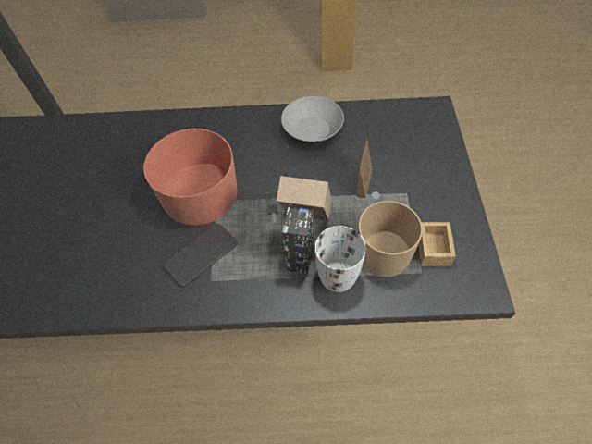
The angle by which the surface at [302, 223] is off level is 0 degrees.
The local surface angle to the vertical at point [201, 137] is 3 degrees.
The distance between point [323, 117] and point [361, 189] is 255 millimetres.
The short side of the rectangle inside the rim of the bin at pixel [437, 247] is 44 millimetres.
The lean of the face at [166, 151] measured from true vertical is 3 degrees.
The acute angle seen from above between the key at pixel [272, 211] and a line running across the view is 85 degrees.
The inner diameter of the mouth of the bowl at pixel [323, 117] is 147 millimetres.
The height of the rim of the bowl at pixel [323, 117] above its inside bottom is 38 millimetres.
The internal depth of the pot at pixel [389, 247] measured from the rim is 102 millimetres.
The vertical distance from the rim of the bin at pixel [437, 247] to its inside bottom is 32 millimetres.
